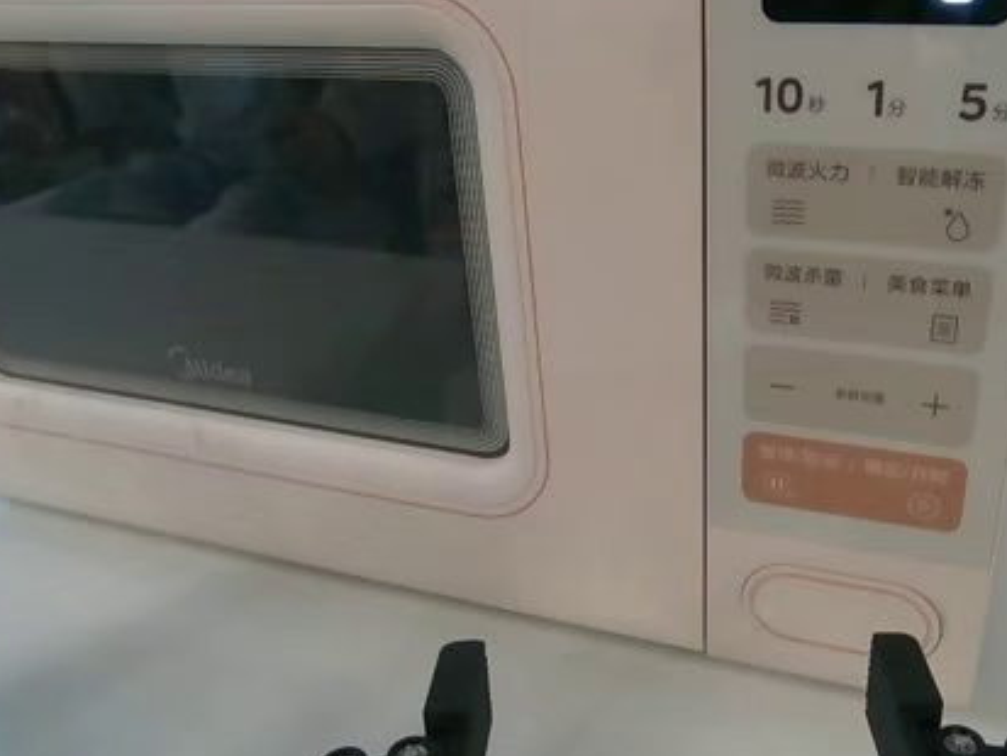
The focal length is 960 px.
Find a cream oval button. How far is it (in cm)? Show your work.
Position in the image: (810, 608)
Edge pixels: (744, 596), (940, 630)
Size in the image = √((940 - 744)² + (630 - 596)²) = 199 px
True size ≈ 5.7 cm
Distance from the camera = focal length · true size / size in the image = 960 · 5.7 / 199 = 27.5 cm
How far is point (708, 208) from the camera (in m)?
0.238
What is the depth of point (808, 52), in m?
0.214
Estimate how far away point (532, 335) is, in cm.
27.3
